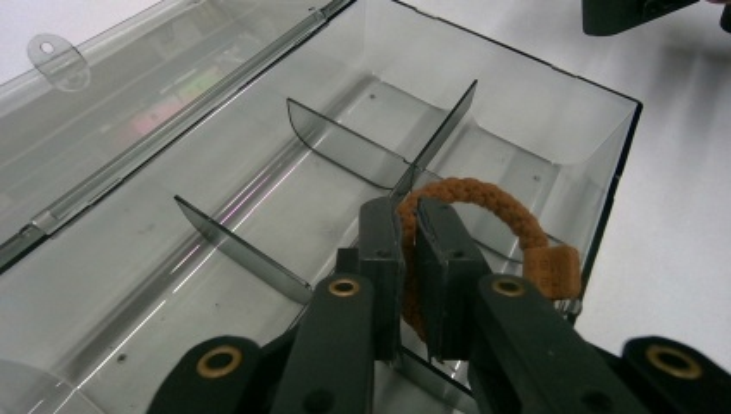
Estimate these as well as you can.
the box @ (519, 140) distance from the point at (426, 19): 71 millimetres.
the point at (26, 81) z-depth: 181 millimetres.
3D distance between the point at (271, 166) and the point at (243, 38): 95 millimetres.
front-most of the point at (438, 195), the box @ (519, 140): The point at (438, 195).
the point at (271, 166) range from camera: 165 millimetres.
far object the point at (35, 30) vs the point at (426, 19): The point at (35, 30).
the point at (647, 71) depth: 220 millimetres.
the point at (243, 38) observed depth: 211 millimetres.
